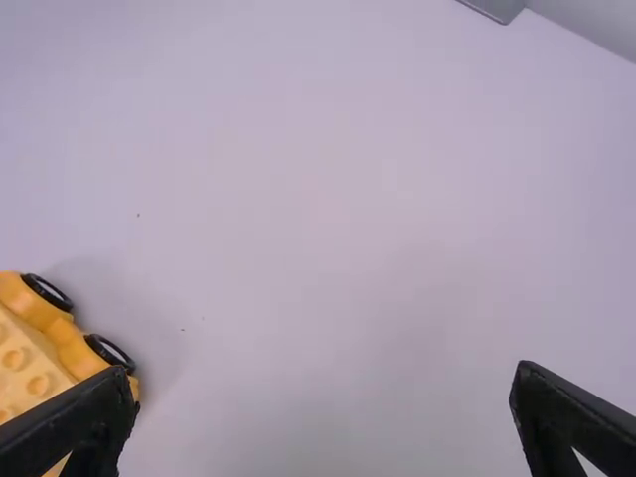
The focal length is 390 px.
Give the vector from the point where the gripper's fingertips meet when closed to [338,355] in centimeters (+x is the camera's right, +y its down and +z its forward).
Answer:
(0.9, 2.2, 10.3)

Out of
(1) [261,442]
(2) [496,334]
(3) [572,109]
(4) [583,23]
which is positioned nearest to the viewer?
(1) [261,442]

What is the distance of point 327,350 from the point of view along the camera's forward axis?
0.651ft

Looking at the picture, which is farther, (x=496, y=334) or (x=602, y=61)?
(x=602, y=61)

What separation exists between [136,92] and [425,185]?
20.3cm

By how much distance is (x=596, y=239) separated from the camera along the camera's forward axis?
22.8 centimetres

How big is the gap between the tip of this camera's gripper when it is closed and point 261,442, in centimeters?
10.7

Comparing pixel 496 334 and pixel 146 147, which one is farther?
pixel 146 147

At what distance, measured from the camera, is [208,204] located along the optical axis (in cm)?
23.0

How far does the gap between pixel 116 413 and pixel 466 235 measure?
19.7cm

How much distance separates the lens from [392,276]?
21.5cm

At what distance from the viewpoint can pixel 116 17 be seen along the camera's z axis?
0.964 ft

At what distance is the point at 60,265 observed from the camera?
213 mm

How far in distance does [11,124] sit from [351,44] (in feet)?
0.780

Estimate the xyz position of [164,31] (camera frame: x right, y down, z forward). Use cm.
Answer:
(-11.6, -15.8, 28.9)

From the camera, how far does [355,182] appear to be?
0.239 m

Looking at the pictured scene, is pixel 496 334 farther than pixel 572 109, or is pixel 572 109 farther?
pixel 572 109

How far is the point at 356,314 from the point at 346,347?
1.8 centimetres

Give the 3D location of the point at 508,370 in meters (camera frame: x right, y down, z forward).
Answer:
(0.096, 0.065, 0.197)

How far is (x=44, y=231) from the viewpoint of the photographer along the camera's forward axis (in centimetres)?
22.1

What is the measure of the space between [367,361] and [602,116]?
0.237 metres

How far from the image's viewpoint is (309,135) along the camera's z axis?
25.3 cm

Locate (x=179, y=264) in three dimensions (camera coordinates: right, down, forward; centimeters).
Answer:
(-7.7, 1.2, 21.5)

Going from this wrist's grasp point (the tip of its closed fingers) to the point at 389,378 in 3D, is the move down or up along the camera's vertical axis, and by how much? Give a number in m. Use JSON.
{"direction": "down", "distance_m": 0.032}

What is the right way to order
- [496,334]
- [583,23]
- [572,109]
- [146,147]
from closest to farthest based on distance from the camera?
[496,334] < [146,147] < [572,109] < [583,23]

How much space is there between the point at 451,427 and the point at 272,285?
0.113 m

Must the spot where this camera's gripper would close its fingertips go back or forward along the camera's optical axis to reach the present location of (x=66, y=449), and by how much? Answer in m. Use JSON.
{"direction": "back", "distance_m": 0.023}
